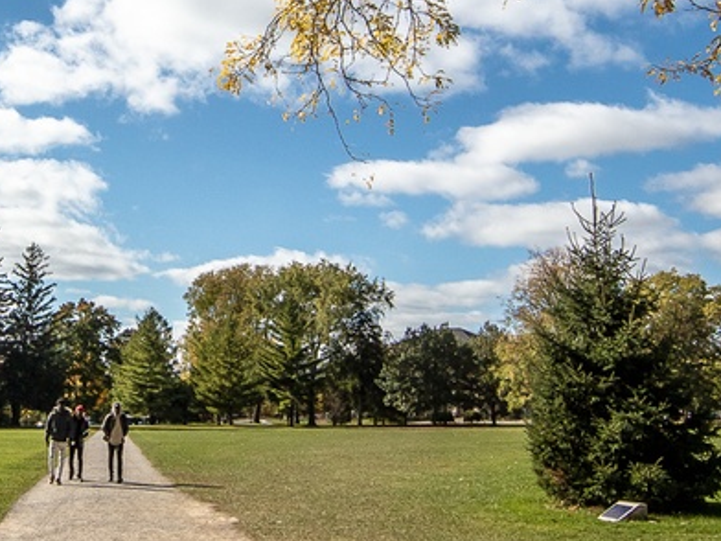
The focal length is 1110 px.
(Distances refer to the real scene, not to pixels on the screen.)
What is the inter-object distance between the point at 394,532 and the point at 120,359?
63065mm

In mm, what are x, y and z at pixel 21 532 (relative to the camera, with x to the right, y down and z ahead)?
(-3692, 2858, 11482)

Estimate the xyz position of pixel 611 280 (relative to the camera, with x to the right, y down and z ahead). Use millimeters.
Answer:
(3028, 150, 15629)

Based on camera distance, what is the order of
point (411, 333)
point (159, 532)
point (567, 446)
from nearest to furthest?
point (159, 532) < point (567, 446) < point (411, 333)

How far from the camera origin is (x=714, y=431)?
14.9m

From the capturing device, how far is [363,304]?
70.8 m

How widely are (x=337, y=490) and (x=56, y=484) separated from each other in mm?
4682

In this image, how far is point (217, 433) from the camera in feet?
167

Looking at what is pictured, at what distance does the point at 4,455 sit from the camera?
27543mm

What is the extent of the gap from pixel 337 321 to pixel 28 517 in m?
56.1

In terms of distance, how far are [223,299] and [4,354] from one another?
15.6 metres

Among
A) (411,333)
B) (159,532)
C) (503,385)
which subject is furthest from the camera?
(411,333)

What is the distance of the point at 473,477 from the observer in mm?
21499

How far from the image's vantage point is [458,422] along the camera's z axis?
273 ft

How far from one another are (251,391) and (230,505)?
50.3m

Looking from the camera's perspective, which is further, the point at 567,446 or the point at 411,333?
the point at 411,333

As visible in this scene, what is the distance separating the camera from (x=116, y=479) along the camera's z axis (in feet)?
62.9

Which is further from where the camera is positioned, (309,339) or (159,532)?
(309,339)

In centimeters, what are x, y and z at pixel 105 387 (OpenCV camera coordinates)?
(-1788, 814, 7499)

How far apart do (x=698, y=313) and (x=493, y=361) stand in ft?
49.7

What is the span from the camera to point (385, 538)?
1194 cm

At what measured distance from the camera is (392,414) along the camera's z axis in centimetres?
7505
